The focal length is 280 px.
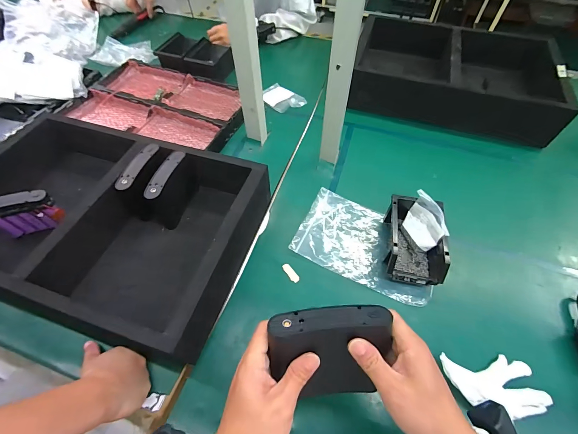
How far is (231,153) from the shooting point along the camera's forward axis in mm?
748

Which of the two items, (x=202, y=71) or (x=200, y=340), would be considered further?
(x=202, y=71)

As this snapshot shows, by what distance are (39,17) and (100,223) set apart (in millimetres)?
930

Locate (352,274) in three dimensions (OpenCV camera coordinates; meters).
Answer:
(0.125, 0.113, 0.559)

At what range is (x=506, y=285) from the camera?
0.579 metres

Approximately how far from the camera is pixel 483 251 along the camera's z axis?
2.027ft

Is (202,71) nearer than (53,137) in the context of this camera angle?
No

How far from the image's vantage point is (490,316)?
0.544m

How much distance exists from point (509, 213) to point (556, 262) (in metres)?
0.133

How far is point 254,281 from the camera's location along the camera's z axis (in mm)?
546

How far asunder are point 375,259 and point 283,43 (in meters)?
0.951

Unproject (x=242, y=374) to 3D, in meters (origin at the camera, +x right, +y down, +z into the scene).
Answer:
(-0.045, 0.150, 0.271)

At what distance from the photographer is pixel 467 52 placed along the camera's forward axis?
1182 mm

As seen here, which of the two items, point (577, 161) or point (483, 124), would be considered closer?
point (483, 124)

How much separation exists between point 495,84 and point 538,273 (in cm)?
99.0

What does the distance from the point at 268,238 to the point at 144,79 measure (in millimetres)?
750

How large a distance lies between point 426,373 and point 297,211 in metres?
0.409

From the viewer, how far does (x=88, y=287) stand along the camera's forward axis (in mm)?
521

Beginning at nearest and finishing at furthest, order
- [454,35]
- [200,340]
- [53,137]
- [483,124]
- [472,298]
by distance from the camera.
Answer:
[200,340], [472,298], [53,137], [483,124], [454,35]

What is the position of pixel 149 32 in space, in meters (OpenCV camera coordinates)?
(-0.559, -0.738, 1.136)

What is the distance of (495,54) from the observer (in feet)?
3.733

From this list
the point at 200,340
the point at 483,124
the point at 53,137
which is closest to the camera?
the point at 200,340

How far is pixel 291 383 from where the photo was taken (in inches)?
10.64
